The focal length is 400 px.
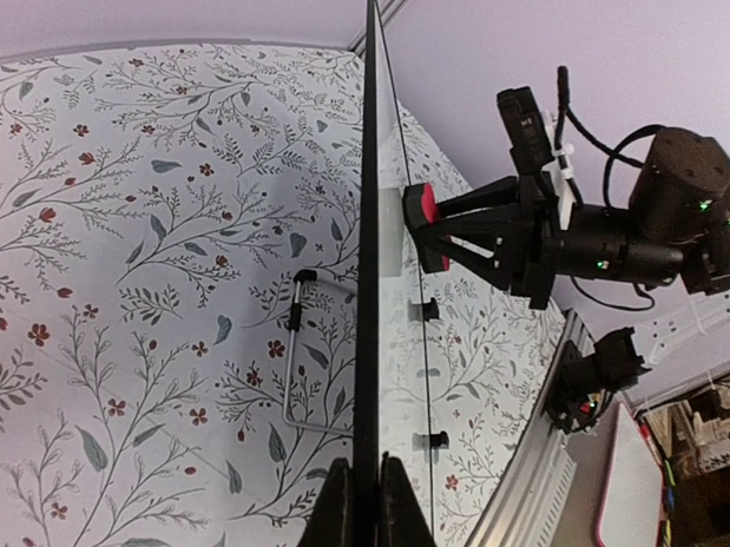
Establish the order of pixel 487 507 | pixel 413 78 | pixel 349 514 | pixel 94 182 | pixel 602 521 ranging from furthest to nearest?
pixel 413 78 → pixel 602 521 → pixel 487 507 → pixel 94 182 → pixel 349 514

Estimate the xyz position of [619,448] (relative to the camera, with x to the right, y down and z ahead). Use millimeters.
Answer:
(474, 327, 598)

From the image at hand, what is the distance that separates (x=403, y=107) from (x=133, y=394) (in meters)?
0.758

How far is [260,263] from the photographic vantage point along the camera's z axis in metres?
0.372

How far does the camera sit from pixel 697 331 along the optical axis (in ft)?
1.361

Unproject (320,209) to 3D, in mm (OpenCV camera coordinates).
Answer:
(-52, -74, 458)

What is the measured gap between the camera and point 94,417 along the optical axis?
8.72 inches

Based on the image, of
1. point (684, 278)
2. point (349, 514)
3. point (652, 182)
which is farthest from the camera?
point (684, 278)

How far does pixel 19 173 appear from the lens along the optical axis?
0.255 m

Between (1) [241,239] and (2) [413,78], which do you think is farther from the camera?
(2) [413,78]

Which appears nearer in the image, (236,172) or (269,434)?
(269,434)

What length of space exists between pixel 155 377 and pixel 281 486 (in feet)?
0.415

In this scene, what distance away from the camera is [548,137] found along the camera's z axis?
22.1 centimetres

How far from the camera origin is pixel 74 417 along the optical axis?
0.212 meters

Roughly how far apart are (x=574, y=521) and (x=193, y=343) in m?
0.549

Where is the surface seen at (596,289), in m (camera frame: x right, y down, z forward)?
(0.472, 0.033, 0.729)

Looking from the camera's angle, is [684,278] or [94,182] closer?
[684,278]

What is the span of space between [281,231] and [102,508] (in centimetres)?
30.3

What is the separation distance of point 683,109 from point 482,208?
1.779 feet

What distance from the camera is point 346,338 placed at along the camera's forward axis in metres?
0.388

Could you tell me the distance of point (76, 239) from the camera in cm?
26.9

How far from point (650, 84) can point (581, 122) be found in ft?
0.489

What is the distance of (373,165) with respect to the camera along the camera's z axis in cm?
13.9
